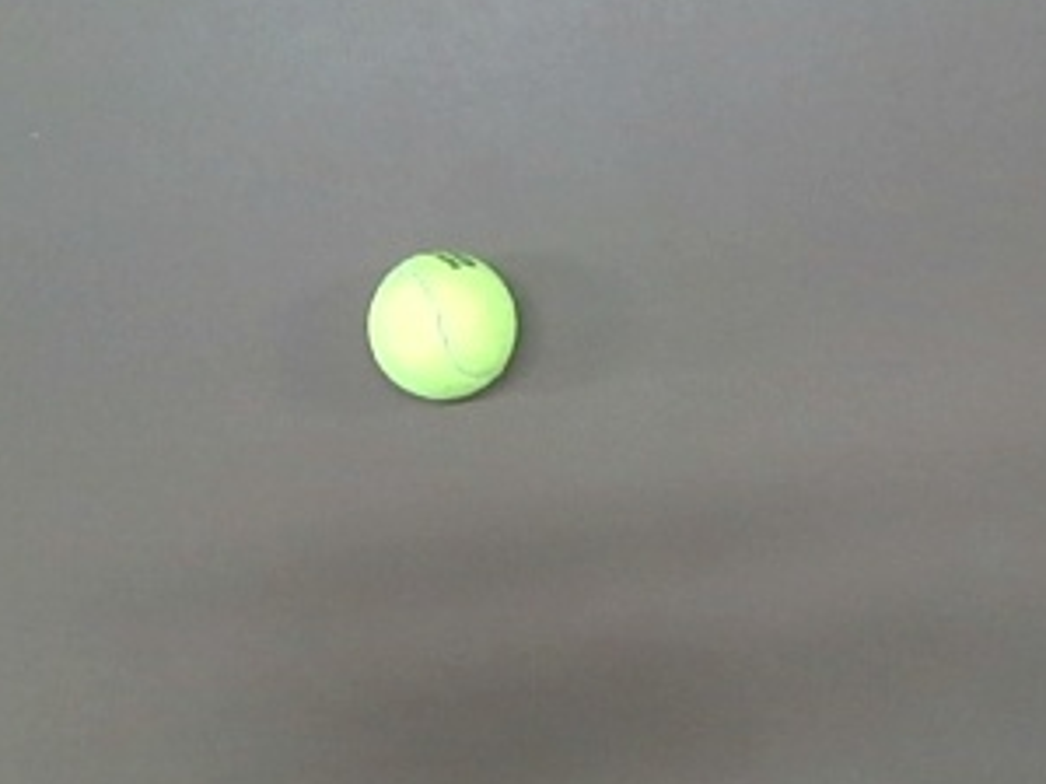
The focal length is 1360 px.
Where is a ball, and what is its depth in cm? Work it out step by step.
Location: (446, 323)
Endpoints: (365, 327), (519, 327)
Size in the image = 519 - 365 = 154 px
Real size: about 6.8 cm
Distance from the camera = focal length * real size / size in the image = 1360 * 6.8 / 154 = 60.1 cm
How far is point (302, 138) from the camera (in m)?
0.626
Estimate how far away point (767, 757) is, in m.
0.672
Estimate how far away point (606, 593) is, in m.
0.659
